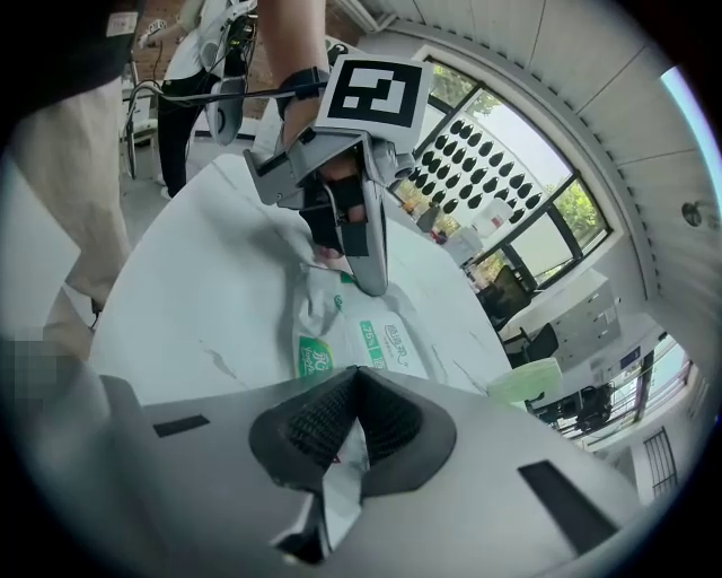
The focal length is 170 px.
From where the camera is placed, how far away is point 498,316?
1.515 meters

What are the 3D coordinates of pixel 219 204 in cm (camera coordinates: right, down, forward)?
(-15.0, -8.5, 14.2)

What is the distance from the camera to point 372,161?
0.102 meters

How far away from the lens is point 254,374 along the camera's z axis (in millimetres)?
89

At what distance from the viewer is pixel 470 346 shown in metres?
0.287

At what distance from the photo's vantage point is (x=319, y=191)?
128 millimetres

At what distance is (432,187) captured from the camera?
2.167m

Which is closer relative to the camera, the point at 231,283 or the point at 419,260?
the point at 231,283

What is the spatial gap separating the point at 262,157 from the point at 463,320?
1.354ft

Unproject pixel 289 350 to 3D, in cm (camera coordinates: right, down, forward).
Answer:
(-5.0, 4.7, 11.1)

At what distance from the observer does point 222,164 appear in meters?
0.178

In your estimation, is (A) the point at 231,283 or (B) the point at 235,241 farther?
(B) the point at 235,241

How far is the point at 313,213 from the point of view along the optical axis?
15.3 centimetres

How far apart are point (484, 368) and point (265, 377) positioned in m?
0.367

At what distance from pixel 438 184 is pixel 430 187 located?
0.124 meters

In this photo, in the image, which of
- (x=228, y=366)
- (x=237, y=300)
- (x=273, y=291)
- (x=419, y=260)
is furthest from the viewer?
(x=419, y=260)

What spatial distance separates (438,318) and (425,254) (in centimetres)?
20.5

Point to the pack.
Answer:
(368,344)
